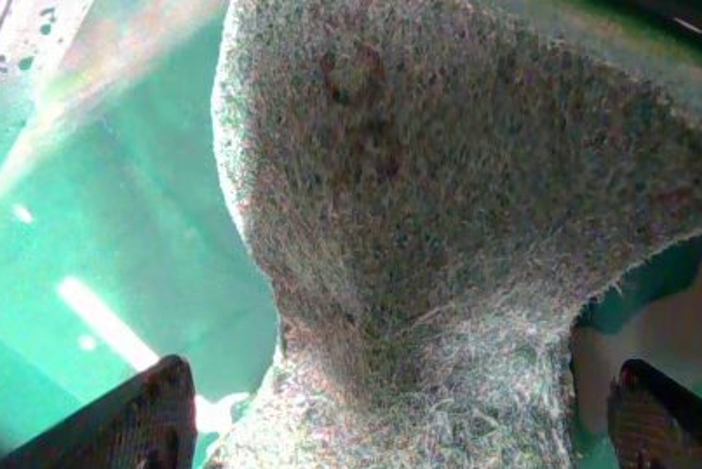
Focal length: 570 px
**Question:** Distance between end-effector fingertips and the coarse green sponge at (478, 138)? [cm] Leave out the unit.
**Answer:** 5.3

